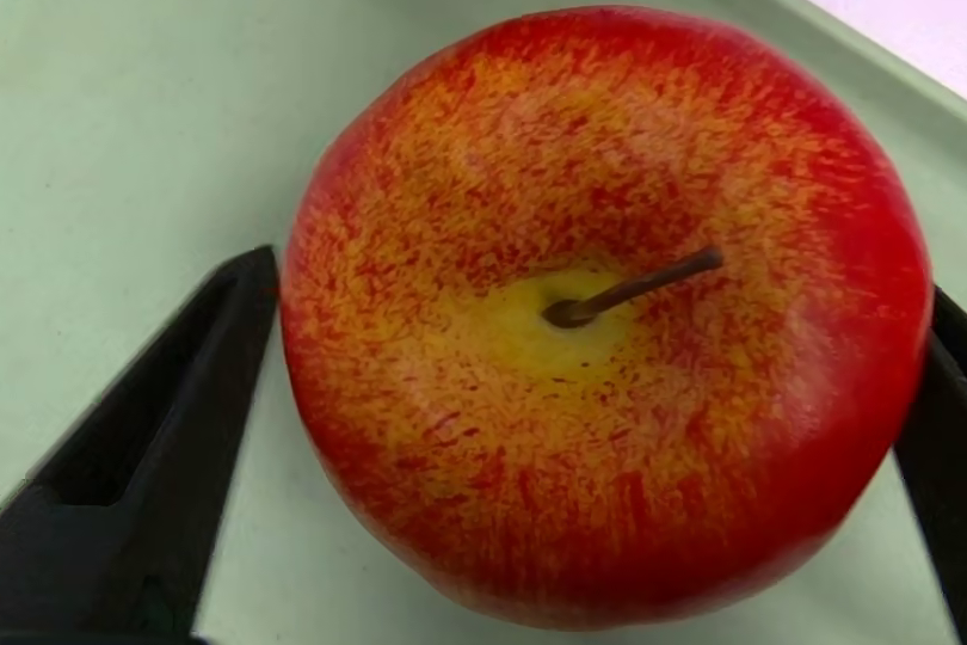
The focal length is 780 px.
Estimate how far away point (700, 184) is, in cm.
7.8
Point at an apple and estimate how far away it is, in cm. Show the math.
Position in the image: (603, 309)
Endpoints: (381, 539), (827, 93)
Apparent span = √((827 - 381)² + (539 - 93)²) = 631 px
Real span ≈ 6.9 cm
Depth = focal length × real span / apparent span = 780 × 6.9 / 631 = 8.5 cm
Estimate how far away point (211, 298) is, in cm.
10.4
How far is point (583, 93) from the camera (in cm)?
8.1
